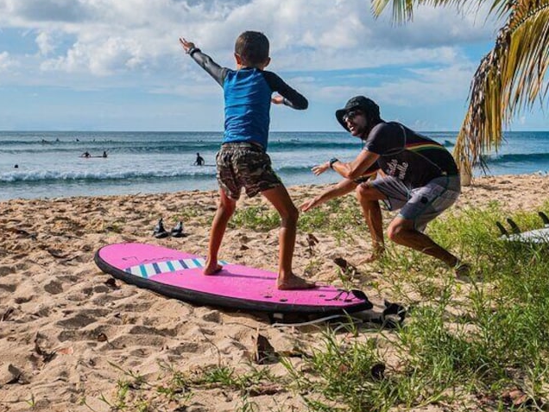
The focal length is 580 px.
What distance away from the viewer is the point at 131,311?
4253 mm

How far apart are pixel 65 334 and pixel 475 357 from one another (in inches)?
97.5

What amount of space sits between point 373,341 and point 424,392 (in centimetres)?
53

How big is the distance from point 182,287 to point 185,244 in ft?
7.14

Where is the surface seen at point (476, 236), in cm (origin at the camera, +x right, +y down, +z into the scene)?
(175, 26, 500)

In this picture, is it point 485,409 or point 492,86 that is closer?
point 485,409

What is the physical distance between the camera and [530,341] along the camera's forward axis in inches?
113

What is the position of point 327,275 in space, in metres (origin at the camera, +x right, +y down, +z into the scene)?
(0.45, 0.58, 4.91)

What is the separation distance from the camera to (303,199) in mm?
10635

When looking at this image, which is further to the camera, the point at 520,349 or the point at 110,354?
the point at 110,354

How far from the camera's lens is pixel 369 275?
189 inches

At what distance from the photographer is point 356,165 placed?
4308 millimetres

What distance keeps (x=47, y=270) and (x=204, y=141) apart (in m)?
47.8

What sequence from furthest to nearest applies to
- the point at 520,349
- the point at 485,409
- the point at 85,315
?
the point at 85,315 > the point at 520,349 > the point at 485,409

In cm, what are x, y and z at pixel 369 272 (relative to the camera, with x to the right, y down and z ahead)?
(79, 55, 483)

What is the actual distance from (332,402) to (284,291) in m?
1.56

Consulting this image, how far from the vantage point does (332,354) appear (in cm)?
294

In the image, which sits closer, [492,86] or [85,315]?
[85,315]

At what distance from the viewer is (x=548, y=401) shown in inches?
97.2

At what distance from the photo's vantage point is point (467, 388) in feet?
8.45

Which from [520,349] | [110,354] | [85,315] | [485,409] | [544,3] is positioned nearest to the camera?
[485,409]

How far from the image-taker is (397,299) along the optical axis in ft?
13.5

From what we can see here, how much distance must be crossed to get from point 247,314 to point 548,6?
3812mm
